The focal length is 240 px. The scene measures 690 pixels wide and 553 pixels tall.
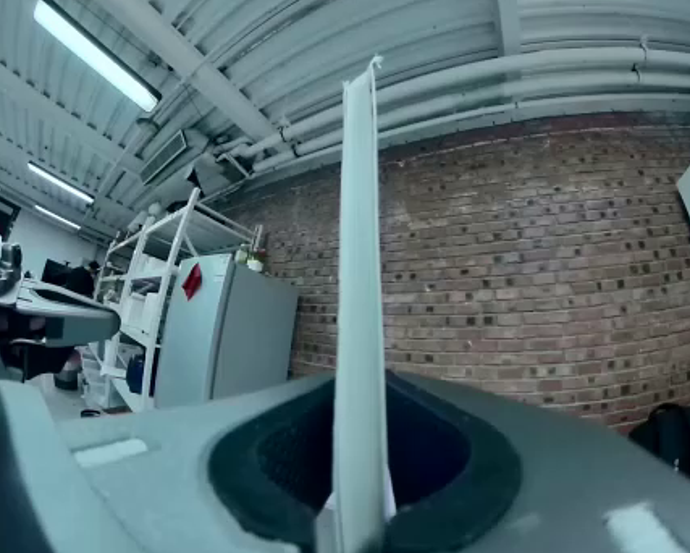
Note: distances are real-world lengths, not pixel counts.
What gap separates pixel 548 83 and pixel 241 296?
6.555 ft

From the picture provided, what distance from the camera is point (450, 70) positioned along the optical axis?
96.7cm

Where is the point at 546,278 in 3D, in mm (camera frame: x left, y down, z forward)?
(-929, 33, 921)

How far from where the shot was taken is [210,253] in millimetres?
2051

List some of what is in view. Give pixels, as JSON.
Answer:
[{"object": "notebook", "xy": [359, 320]}]

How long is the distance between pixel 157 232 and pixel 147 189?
1280mm

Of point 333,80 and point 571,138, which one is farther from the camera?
point 333,80

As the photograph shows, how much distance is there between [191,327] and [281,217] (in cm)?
113.6

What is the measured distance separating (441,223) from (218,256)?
1168mm

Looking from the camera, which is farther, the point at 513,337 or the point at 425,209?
the point at 425,209

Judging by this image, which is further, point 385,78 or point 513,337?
point 385,78

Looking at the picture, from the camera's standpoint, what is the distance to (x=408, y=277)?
4.189ft

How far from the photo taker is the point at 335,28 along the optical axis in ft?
3.540

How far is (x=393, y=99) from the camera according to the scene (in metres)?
1.177

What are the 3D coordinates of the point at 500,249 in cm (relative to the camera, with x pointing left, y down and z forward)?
(-76.5, -11.9, 106.4)

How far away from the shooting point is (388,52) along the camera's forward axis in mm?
1197

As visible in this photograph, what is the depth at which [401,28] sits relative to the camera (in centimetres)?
102.3

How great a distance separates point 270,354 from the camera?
1310 millimetres
